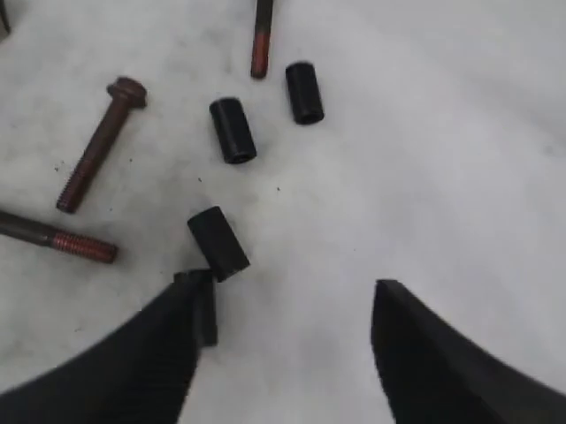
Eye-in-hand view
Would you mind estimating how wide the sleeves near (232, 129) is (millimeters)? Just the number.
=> 17
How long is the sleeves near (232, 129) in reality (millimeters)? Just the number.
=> 35
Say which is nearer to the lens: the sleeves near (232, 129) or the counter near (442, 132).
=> sleeves
